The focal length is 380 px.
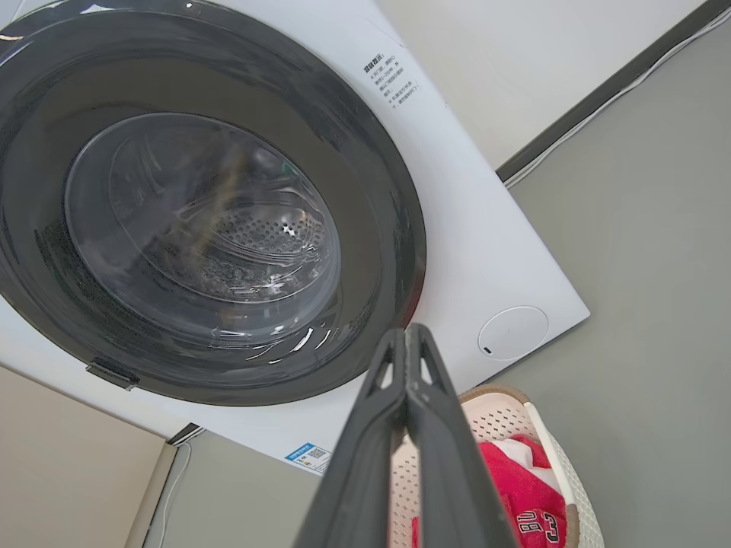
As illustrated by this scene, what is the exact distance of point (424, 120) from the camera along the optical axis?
0.367m

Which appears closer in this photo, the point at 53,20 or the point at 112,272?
the point at 53,20

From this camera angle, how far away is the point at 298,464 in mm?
739

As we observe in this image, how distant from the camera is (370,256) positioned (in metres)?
0.416

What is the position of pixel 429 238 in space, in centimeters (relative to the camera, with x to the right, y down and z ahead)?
(7.6, -4.1, 44.0)

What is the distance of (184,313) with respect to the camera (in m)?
0.533

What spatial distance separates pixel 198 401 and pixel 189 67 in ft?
1.463

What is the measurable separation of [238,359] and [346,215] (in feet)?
0.943

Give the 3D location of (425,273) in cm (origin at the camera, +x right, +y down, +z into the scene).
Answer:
(7.2, 0.0, 44.7)

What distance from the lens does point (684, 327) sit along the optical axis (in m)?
0.445

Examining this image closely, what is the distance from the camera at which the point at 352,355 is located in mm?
517

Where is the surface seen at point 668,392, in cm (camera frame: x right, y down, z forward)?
(36.7, 14.4, 42.1)

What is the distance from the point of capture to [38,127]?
13.62 inches

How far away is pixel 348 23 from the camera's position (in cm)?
32.2

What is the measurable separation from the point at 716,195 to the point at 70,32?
0.769 metres

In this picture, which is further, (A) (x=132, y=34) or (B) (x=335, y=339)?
(B) (x=335, y=339)

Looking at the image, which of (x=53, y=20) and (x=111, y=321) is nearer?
(x=53, y=20)

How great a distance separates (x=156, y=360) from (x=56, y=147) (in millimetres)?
291

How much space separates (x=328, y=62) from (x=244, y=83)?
75mm

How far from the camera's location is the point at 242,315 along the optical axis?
21.22 inches

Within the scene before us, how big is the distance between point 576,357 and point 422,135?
400mm
